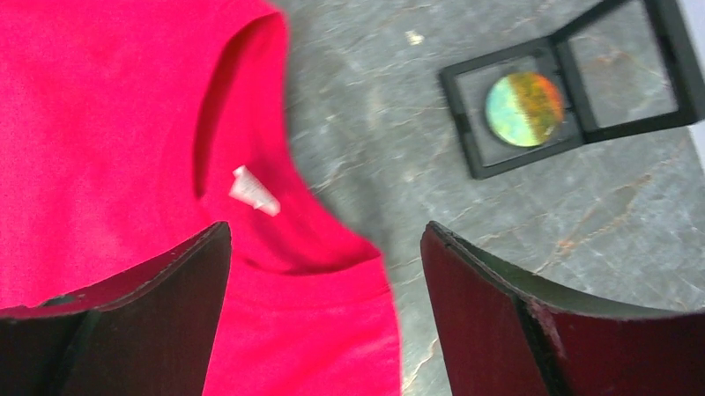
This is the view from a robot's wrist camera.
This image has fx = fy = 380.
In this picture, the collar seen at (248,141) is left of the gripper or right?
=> Left.
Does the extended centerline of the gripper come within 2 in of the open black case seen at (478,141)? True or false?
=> False.
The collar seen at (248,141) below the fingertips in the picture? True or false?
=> False.
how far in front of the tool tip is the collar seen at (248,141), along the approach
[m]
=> About 0.072 m.
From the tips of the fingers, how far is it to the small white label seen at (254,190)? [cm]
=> About 7.5 cm.
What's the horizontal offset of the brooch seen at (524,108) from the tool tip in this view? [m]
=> Right 0.114 m.
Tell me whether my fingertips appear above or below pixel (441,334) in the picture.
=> Above.
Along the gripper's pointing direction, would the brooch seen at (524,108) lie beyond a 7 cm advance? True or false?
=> True.
